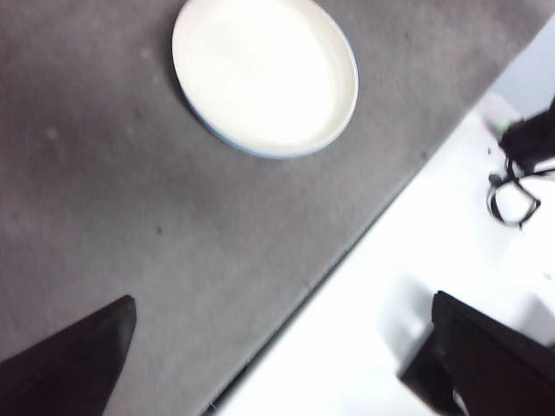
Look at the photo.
Prompt: Find the distance between the spot at <373, 326> and the spot at <421, 269>. Give it in millimetres. Digits only.
Response: 87

Prompt: Quick one: depth of the white plate at <265, 72> in millimetres? Digits only. If something is missing from the image, reply "skip".
Response: 445

Prompt: The spot at <235, 321> and the spot at <423, 244>: which is further from the camera?
Response: spot at <423, 244>

